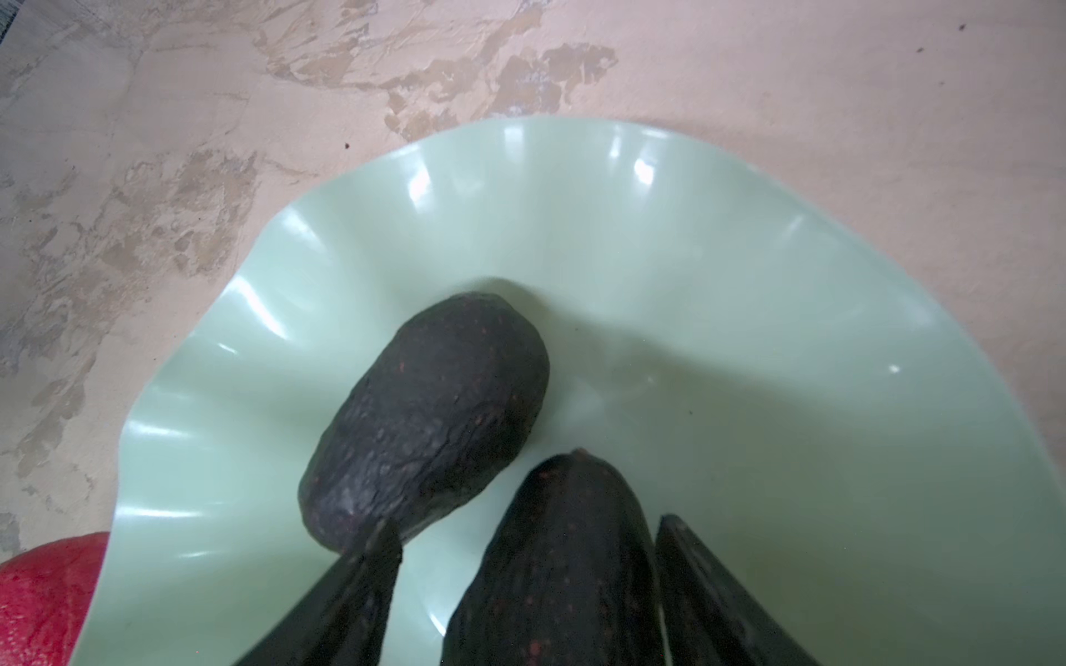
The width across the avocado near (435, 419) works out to 0.049 m.
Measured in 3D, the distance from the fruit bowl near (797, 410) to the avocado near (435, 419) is 0.094 m.
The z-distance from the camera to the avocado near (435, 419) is 0.101 m.
